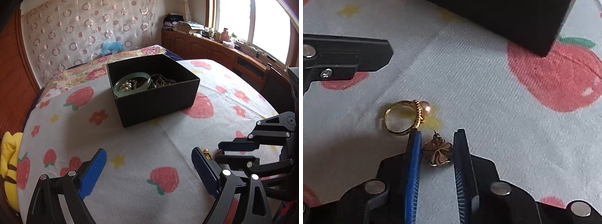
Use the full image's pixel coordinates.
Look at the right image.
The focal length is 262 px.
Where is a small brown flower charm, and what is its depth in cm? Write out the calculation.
Location: (437, 153)
Opposite edges: (429, 163), (446, 141)
Apparent size = √((446 − 429)² + (163 − 141)²) = 28 px
True size ≈ 1.4 cm
Distance from the camera = focal length × true size / apparent size = 262 × 1.4 / 28 = 13.1 cm
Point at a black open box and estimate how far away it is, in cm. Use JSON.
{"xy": [494, 0], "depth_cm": 16.5}
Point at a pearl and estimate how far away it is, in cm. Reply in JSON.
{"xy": [404, 117], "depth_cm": 13.9}
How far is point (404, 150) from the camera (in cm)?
12.8
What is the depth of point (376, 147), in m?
0.13
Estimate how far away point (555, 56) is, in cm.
17.2
